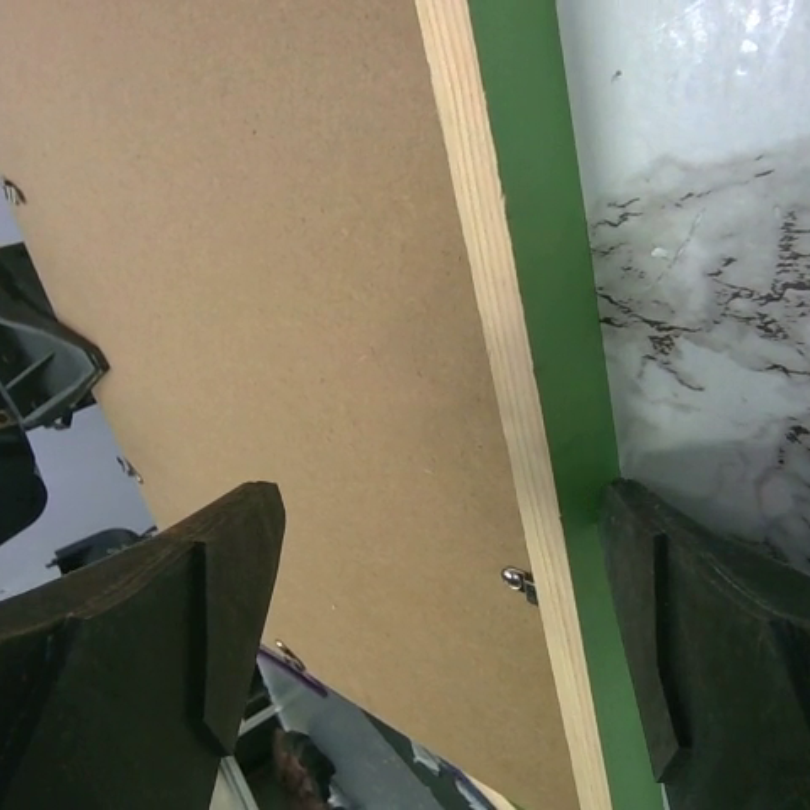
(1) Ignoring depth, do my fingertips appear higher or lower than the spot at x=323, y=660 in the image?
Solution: higher
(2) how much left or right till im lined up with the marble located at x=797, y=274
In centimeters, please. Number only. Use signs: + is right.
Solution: 5.8
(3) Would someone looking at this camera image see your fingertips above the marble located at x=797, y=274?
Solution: no
